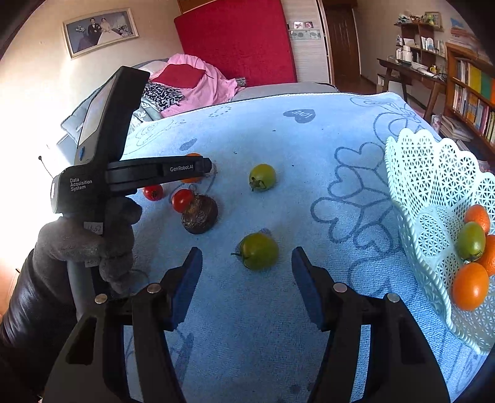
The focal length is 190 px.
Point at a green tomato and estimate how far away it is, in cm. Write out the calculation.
Pixel: (262, 175)
Opposite edges: (262, 163), (262, 190)
Size in the image = 190 - 163 = 27 px
True size ≈ 2.8 cm
Distance = focal length * true size / size in the image = 190 * 2.8 / 27 = 19.7 cm
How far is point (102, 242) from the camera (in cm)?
11.3
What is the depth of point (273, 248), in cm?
13.6
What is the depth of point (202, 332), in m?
0.12
